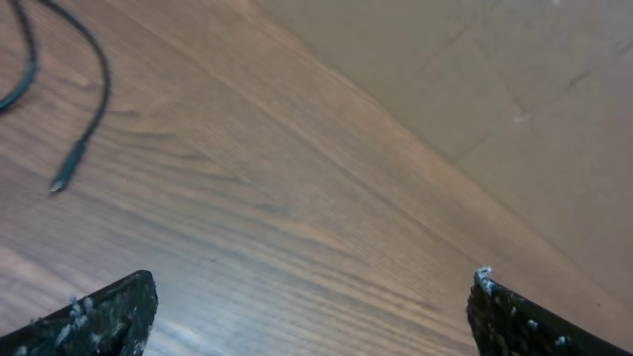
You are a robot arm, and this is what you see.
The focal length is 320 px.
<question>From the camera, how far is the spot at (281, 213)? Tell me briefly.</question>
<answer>Around 28.0 cm.</answer>
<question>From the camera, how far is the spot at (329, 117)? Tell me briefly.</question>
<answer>Around 39.0 cm.</answer>
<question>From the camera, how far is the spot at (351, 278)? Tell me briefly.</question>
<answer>Around 28.7 cm.</answer>
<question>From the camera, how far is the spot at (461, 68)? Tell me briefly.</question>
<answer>Around 40.8 cm.</answer>
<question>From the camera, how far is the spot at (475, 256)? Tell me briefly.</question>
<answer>Around 41.4 cm.</answer>
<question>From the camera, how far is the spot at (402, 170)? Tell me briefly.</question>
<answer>Around 41.8 cm.</answer>
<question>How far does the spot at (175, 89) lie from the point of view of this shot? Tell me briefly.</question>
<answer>28.3 cm.</answer>
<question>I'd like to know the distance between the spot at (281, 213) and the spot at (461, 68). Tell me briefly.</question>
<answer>Roughly 30.3 cm in a straight line.</answer>
